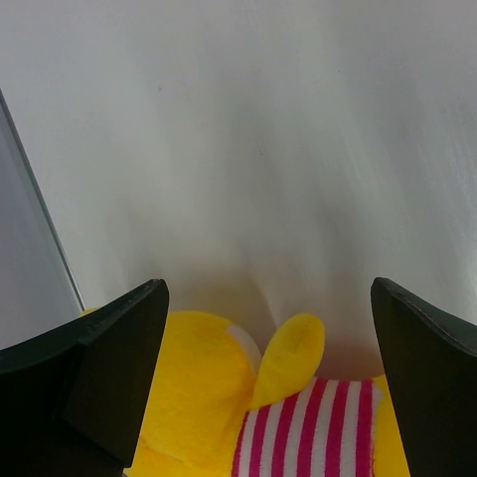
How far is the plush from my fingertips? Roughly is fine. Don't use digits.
seventy-two millimetres
